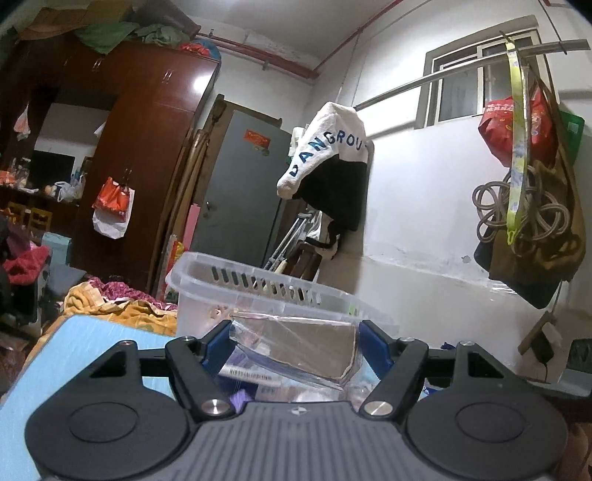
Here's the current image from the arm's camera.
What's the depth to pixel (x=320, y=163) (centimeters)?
119.3 cm
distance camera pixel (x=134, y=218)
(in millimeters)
1958 mm
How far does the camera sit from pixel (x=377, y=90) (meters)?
1.523 m
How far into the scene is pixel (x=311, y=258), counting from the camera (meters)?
1.697 m
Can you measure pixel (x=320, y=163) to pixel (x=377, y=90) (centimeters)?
88.5 cm
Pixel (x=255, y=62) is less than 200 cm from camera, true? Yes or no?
no
